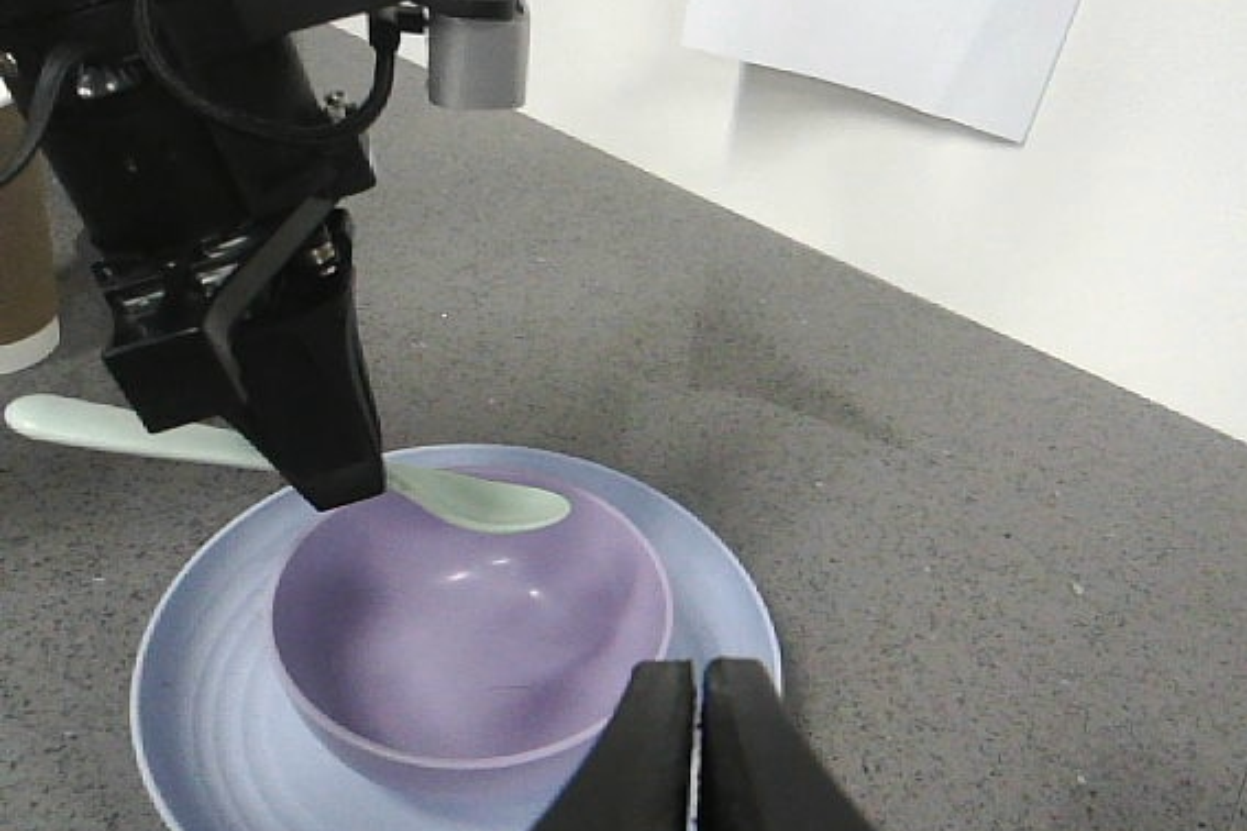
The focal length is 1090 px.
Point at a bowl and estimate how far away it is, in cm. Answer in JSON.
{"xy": [456, 658], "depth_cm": 41.1}
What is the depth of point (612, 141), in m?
0.778
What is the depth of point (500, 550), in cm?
43.2
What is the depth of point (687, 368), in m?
0.599
